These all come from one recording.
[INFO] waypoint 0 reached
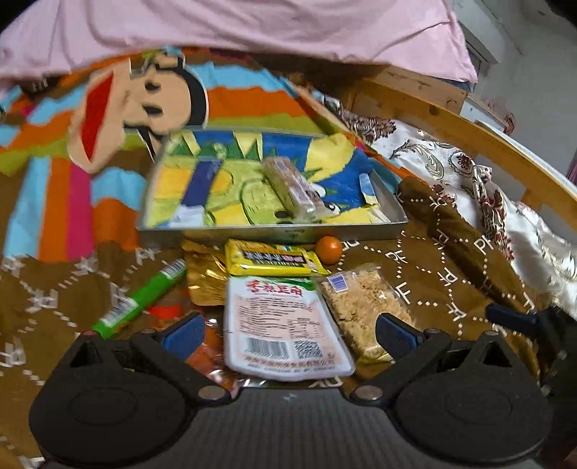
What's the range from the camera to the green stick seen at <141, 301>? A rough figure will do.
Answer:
8 in
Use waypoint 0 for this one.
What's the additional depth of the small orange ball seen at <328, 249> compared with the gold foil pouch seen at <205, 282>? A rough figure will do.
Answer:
3 in
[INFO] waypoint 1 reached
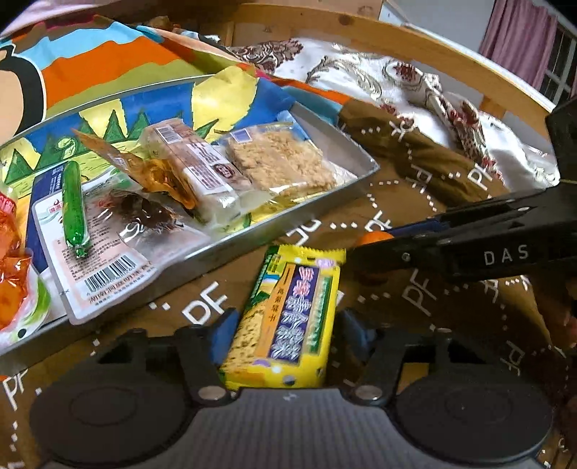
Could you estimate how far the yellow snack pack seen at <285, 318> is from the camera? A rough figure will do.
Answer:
5 in
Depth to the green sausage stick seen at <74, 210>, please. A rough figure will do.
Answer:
5 in
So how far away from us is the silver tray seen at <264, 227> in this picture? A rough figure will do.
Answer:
7 in
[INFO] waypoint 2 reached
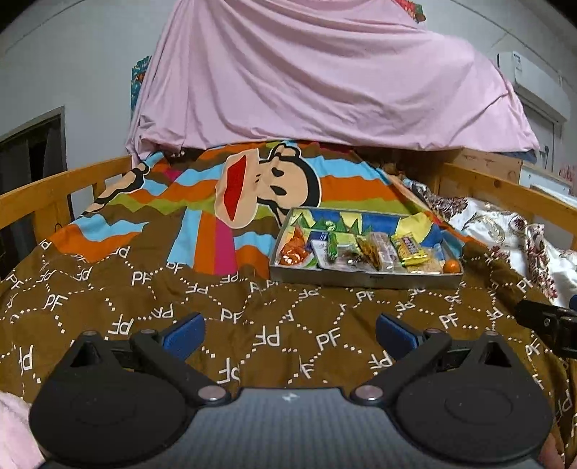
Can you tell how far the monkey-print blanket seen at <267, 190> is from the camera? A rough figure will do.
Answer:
27 in
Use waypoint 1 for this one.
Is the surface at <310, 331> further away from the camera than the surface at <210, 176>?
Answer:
no
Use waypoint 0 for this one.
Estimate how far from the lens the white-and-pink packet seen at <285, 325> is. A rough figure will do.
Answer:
9 in
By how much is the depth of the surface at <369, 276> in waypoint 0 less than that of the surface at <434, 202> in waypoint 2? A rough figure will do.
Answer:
18 in
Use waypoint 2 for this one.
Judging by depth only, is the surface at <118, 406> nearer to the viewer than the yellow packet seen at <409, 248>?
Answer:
yes
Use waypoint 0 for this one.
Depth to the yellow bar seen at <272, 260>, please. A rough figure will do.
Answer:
11 in
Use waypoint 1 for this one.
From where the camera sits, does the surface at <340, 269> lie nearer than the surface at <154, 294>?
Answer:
no
